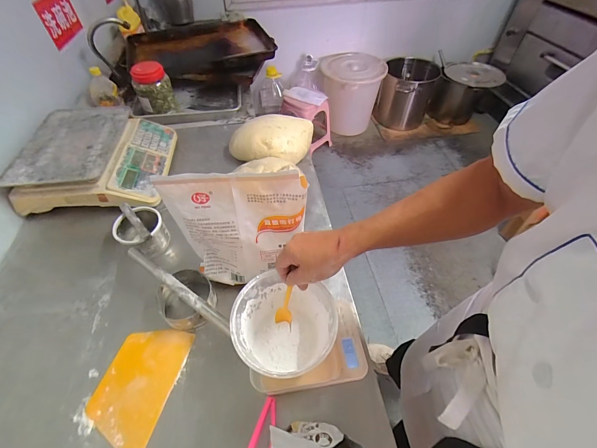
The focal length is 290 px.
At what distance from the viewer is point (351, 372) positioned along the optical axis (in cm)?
54.1

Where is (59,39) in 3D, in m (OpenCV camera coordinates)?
(-0.944, -0.732, 1.085)

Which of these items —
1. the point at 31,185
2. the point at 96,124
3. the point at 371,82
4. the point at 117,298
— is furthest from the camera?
the point at 371,82

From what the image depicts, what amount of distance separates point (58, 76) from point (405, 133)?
8.315ft

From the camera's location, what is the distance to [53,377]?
22.38 inches

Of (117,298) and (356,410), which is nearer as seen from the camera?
(356,410)

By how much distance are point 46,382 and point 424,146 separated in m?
2.69

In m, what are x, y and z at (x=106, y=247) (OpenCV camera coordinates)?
(-0.503, 0.059, 0.748)

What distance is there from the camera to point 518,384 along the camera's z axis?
0.30 m

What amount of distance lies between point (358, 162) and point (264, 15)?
131.7 cm

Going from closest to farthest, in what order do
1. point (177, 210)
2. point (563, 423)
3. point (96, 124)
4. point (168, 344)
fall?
point (563, 423)
point (177, 210)
point (168, 344)
point (96, 124)

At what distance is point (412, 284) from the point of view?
1.61 metres

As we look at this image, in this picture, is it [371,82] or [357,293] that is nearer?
[357,293]

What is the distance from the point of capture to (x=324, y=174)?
2.12 m

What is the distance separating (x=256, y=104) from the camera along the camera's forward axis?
96.08 inches

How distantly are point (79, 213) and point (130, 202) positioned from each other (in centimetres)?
17.2

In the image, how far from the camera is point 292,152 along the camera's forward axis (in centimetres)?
88.9

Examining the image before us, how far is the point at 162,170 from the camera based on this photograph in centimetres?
85.4

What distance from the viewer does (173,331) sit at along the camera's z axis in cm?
59.6

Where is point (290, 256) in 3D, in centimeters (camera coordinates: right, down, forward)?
(-1.3, 4.9, 44.9)

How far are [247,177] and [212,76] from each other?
102.3 centimetres

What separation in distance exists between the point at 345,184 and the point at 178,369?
1.71 meters
